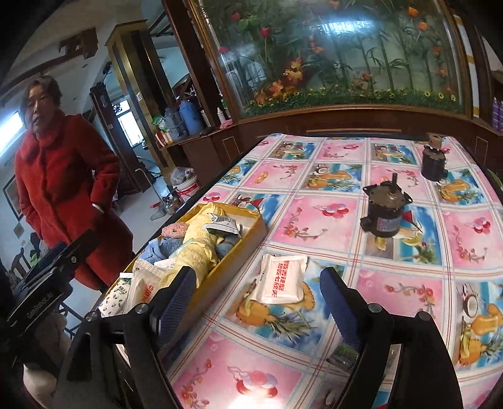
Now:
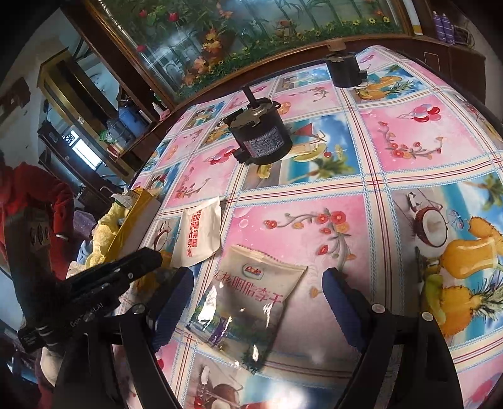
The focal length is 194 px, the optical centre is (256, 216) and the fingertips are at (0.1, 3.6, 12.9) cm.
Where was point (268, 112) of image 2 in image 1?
[404, 203]
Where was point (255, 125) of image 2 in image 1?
[395, 211]
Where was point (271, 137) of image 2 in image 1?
[397, 221]
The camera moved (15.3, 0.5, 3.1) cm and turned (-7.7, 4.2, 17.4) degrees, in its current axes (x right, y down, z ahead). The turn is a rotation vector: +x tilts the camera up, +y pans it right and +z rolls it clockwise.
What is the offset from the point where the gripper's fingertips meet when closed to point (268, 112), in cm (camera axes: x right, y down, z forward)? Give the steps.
In image 1: (404, 203)
Lens distortion: too large to triangulate
Depth ≈ 17.9 cm
Right of the camera ≈ 1.2 cm
Down from the camera ≈ -10.7 cm
From the fingertips = (right, down, depth) − fingertips = (1.2, -10.7, 17.9) − (0.1, 3.6, 12.9) = (1.1, -14.3, 5.0) cm
Between the fingers? no
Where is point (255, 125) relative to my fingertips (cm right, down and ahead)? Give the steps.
In image 1: (395, 211)
Lens distortion: too large to triangulate
Depth ≈ 18.0 cm
Right of the camera ≈ -0.1 cm
Down from the camera ≈ -9.2 cm
From the fingertips = (right, down, depth) − fingertips = (-0.1, -9.2, 18.0) − (0.1, 3.6, 12.9) = (-0.2, -12.8, 5.1) cm
Between the fingers? no
